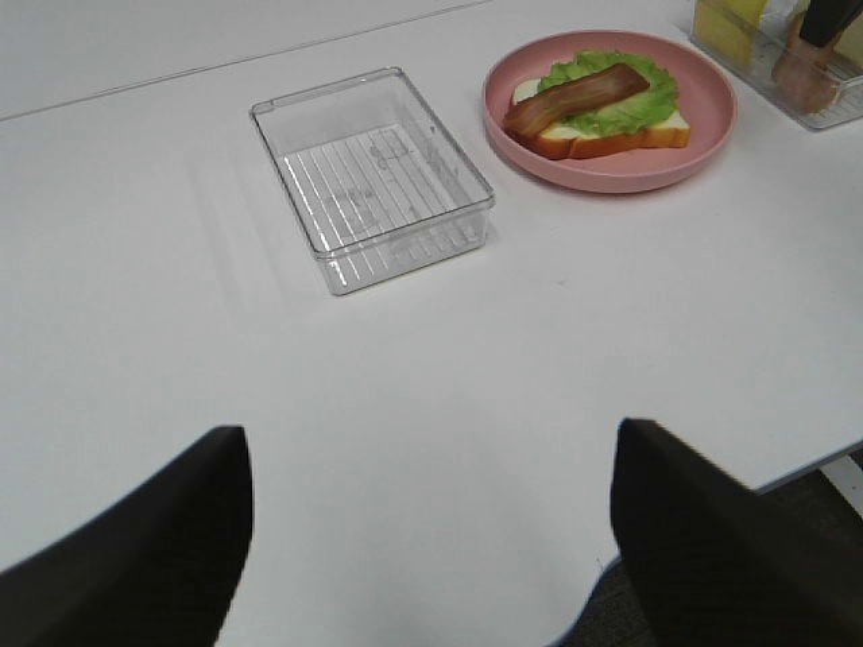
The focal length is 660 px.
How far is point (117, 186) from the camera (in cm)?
55.7
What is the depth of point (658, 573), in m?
0.102
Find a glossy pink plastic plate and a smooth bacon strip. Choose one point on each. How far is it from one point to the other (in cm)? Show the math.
Glossy pink plastic plate: at (708, 104), depth ≈ 57.1 cm
Smooth bacon strip: at (618, 81), depth ≈ 56.4 cm
Difference across the image ≈ 8.0 cm
Depth difference = 57.1 − 56.4 = 0.7 cm
Total distance = √(difference across the image² + depth difference²) = √(8.0² + 0.7²) = 8.0 cm
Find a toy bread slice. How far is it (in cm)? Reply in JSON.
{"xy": [558, 142], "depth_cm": 54.1}
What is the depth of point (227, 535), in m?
0.107
